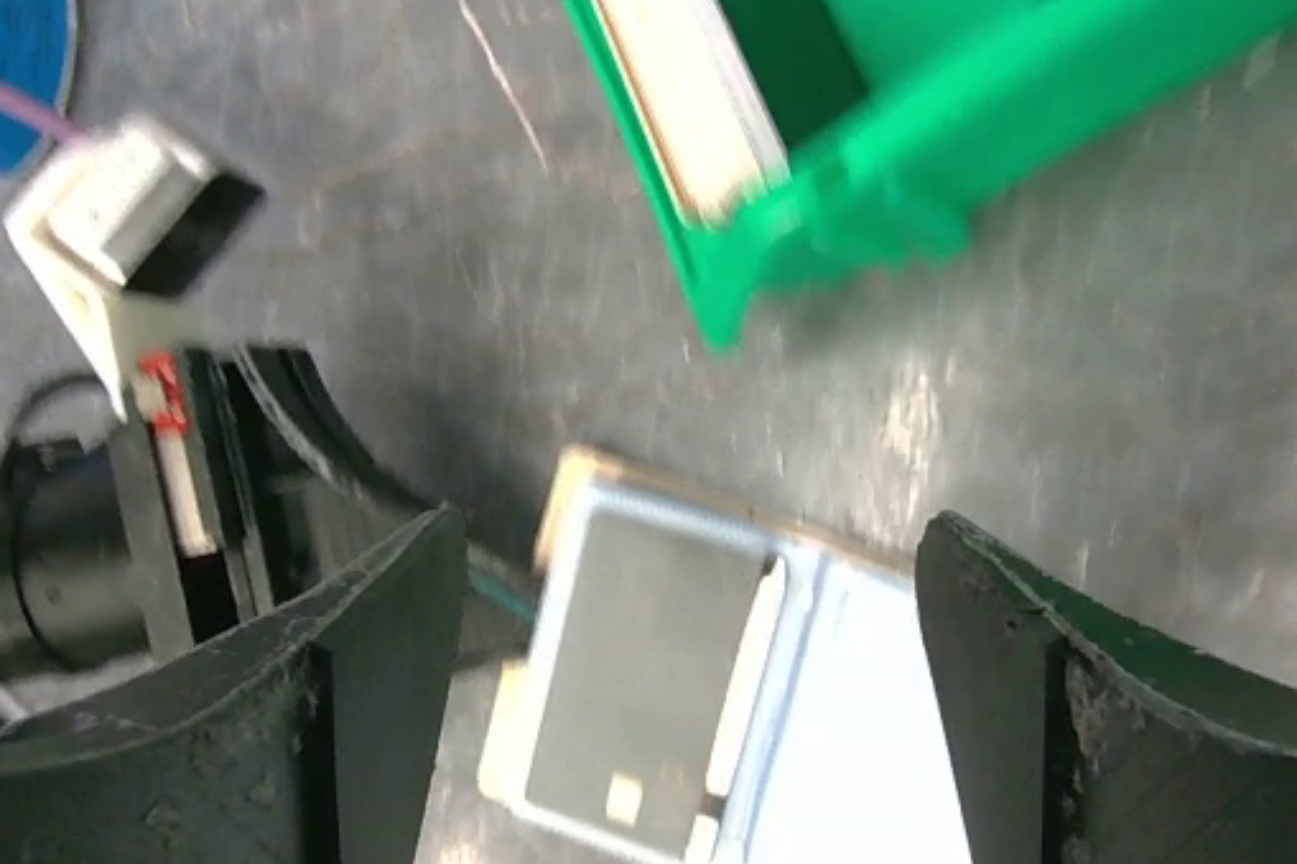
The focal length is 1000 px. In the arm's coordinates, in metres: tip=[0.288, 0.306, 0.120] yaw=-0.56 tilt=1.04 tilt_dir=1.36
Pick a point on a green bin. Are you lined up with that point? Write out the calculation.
Green bin: pixel (1002, 49)
Going straight down, the gripper lands at: (915, 511)
Error right in the image ~ 0.042 m
Error up in the image ~ 0.076 m
Image right, in the arm's axes = (cos(yaw), sin(yaw)) = (cos(-0.56), sin(-0.56)) = (0.847, -0.531)
Image up, in the arm's axes = (-sin(yaw), cos(yaw)) = (0.531, 0.847)
Move = error right * image right + error up * image up = 0.042 * (0.847, -0.531) + 0.076 * (0.531, 0.847) = (0.076, 0.042) m
New position = tip + move = (0.288, 0.306) + (0.076, 0.042) = (0.364, 0.348) m
Length of the move = sqrt(0.076**2 + 0.042**2) = 0.087 m
Lined up (within 0.02 m)? 0.087 >= 0.02, so no
